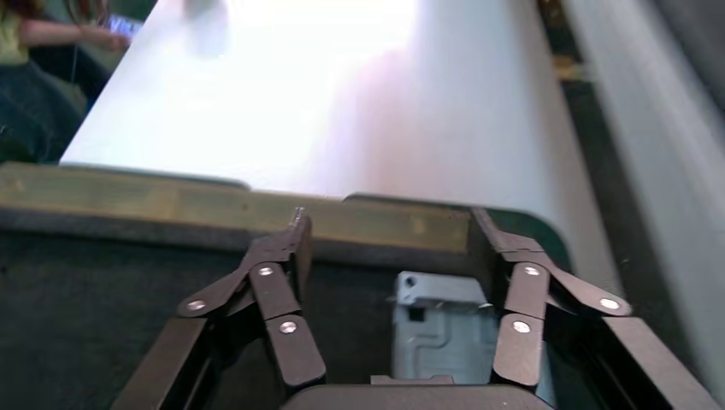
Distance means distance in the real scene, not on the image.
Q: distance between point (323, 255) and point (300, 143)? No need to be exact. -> 16 cm
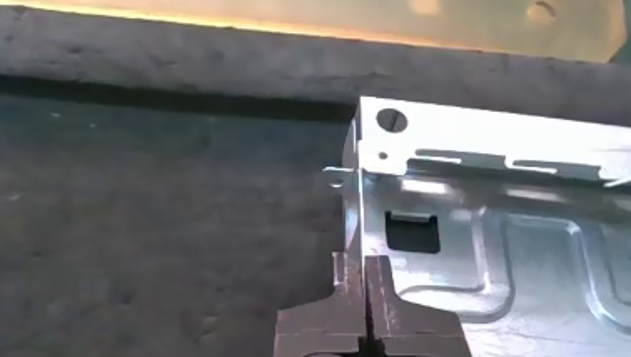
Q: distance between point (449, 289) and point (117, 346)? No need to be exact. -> 8 cm
